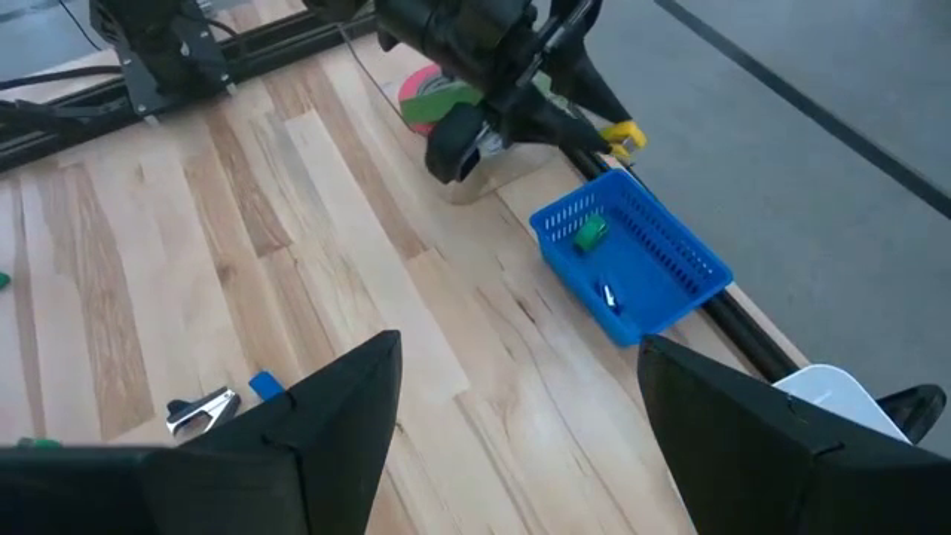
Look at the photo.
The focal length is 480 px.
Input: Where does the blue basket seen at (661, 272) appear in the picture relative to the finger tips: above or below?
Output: Above.
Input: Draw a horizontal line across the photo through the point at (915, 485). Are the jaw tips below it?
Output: No.
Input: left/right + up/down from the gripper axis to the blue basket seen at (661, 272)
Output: 6.8in to the right; 4.5in down.
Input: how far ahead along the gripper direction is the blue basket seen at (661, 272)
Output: About 13.7in.
